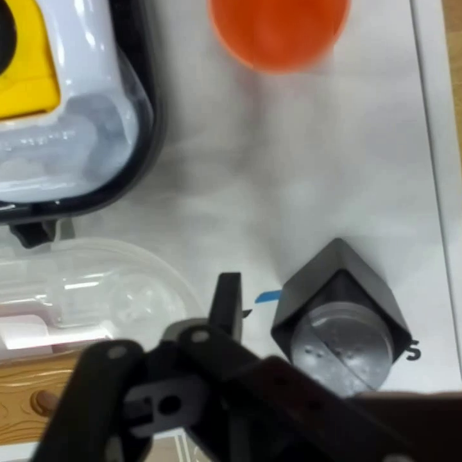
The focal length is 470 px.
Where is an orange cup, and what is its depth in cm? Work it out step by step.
Position in the image: (279, 34)
Edge pixels: (218, 36), (338, 36)
Apparent size = 338 − 218 = 120 px
Actual size ≈ 3.5 cm
Depth = focal length × actual size ÷ apparent size = 470 × 3.5 ÷ 120 = 13.7 cm
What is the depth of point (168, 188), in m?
0.198
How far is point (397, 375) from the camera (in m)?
0.215
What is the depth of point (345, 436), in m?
0.076
